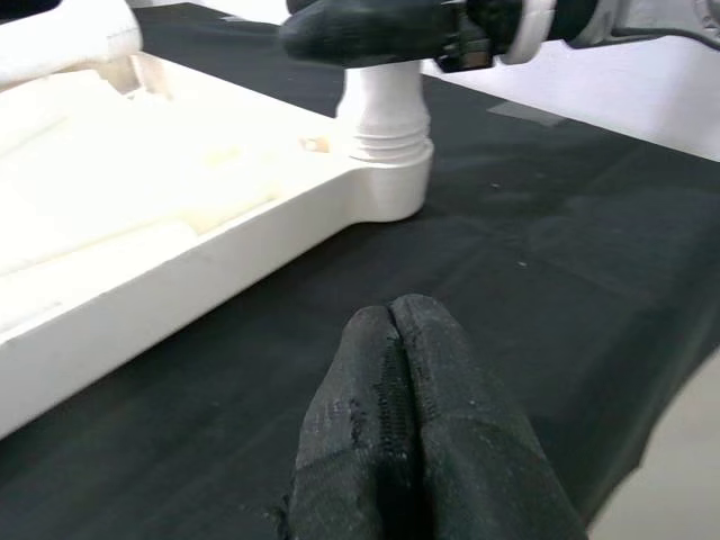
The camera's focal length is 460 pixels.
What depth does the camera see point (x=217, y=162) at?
27.7 cm from the camera.
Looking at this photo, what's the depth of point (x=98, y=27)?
Somewhere near 38.7 cm.
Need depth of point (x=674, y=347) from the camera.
Estimated at 21.2 cm.
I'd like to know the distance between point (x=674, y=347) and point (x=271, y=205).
I'd say 19.8 cm.
